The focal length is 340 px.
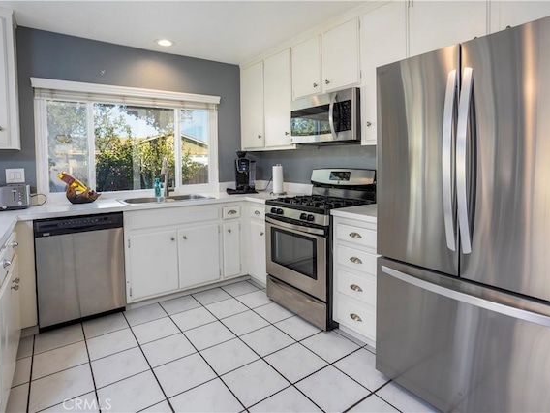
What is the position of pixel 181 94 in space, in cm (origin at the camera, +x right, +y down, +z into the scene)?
(-98, -117, 357)

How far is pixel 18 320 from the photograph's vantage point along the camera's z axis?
2198 millimetres

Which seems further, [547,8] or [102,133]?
[102,133]

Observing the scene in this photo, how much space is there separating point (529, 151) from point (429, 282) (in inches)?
27.5

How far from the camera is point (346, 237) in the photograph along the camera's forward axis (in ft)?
7.64

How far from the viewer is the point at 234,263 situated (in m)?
3.46

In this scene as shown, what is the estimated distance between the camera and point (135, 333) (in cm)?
251

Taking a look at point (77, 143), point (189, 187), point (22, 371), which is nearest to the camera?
point (22, 371)

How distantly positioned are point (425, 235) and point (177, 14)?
231 cm

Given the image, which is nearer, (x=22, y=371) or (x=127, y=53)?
(x=22, y=371)

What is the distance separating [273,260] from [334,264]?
704 mm

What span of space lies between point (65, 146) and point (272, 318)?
7.73ft

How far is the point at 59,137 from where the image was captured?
9.84 ft

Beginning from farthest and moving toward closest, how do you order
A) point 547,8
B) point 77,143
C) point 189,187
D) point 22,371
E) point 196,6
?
1. point 189,187
2. point 77,143
3. point 196,6
4. point 22,371
5. point 547,8

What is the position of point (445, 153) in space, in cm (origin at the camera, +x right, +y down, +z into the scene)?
(74, -23, 150)

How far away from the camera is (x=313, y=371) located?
6.73ft

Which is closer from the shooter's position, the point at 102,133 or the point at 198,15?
the point at 198,15

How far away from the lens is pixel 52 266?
8.12 feet

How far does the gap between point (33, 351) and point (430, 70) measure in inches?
114

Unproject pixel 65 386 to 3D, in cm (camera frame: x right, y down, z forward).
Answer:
(-118, 101, 191)

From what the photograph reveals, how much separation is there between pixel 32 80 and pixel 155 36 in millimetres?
1069

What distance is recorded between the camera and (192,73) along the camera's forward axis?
12.0ft

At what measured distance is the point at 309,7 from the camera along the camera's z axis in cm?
252
